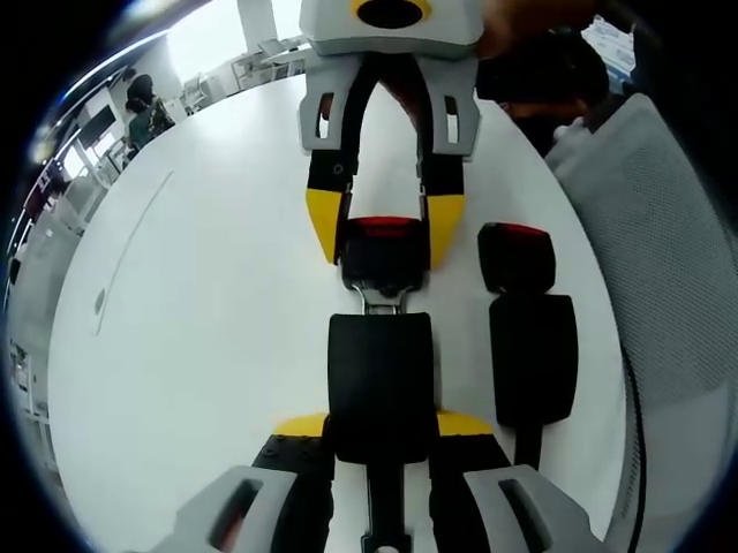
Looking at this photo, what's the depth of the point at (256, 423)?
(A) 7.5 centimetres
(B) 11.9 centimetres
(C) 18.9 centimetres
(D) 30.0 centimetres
B
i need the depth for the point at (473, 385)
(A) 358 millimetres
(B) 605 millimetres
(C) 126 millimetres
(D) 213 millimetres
C
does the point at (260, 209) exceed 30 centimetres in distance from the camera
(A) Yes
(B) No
B
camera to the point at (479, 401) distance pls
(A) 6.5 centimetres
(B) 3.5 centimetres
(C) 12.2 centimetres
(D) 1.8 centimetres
C
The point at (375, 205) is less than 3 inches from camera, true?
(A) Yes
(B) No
B
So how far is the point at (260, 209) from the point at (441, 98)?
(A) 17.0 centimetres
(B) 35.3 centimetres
A
